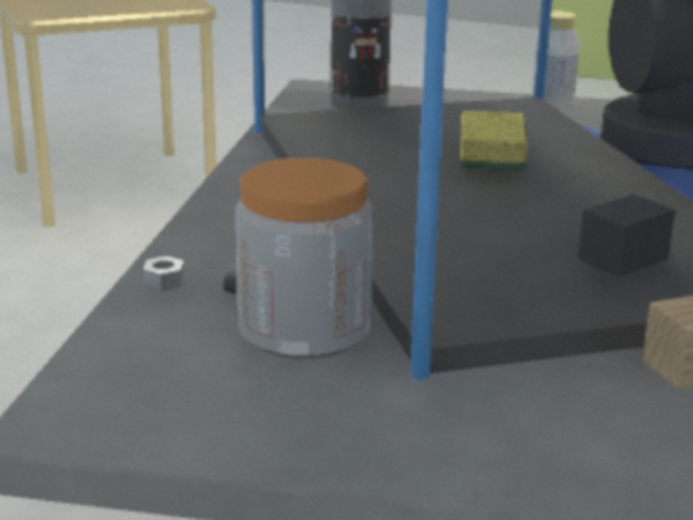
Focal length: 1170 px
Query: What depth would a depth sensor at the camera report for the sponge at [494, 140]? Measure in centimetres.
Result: 100.1 cm
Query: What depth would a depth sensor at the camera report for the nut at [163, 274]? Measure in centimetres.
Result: 81.6 cm
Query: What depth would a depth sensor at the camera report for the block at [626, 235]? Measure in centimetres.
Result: 79.9 cm
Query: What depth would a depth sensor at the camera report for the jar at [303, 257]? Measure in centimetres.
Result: 69.8 cm
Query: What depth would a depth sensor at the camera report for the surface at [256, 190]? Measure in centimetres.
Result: 70.2 cm
